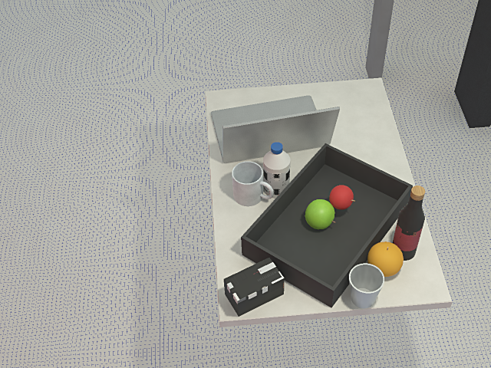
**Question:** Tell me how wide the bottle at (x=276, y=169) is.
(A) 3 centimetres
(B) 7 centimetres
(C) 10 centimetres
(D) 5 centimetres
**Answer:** B

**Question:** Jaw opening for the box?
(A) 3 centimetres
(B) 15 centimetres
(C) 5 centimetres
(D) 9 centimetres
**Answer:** D

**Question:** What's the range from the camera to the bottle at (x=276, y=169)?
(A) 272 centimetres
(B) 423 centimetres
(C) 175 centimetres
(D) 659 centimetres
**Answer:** C

